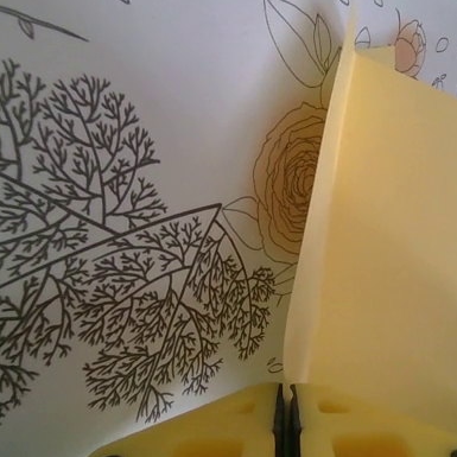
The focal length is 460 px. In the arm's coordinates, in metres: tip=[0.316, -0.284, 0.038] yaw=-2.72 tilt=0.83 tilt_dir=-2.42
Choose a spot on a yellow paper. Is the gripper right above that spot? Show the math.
Yellow paper: pixel (456, 227)
Where the gripper would land: (219, 365)
Gap right in the image ≈ 0.058 m
Gap up in the image ≈ 0.028 m
Image right, in the arm's axes = (cos(yaw), sin(yaw)) = (cos(-2.72), sin(-2.72)) = (-0.912, -0.409)
Image up, in the arm's axes = (-sin(yaw), cos(yaw)) = (0.409, -0.912)
Move = gap right × image right + gap up × image up = 0.058 × (-0.912, -0.409) + 0.028 × (0.409, -0.912) = (-0.041, -0.049) m
Goal = tip + move = (0.316, -0.284) + (-0.041, -0.049) = (0.275, -0.333) m
Length of the move = √((-0.041)² + (-0.049)²) = 0.064 m
Lined up (within 0.02 m)? 0.064 ≥ 0.02, so no
